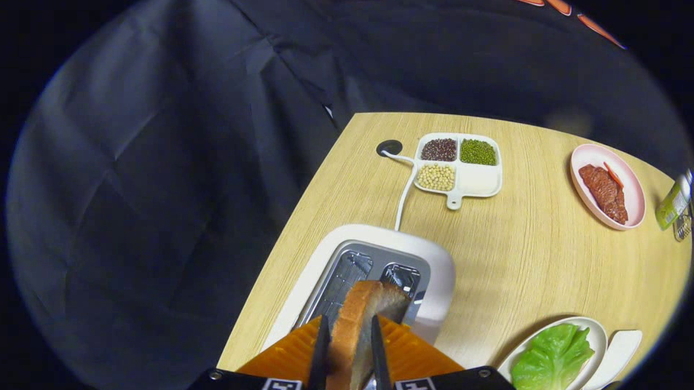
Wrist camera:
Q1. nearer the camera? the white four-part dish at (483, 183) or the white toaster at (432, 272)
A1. the white toaster

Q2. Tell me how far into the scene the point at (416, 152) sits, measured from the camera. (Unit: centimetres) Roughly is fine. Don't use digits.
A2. forty-five centimetres

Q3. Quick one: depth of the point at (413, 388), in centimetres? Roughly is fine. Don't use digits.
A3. five centimetres

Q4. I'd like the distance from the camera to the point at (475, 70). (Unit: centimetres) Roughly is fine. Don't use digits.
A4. forty-seven centimetres

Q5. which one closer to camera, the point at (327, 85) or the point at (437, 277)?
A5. the point at (437, 277)

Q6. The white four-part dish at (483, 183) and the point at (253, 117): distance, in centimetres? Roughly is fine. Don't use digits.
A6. sixty-nine centimetres

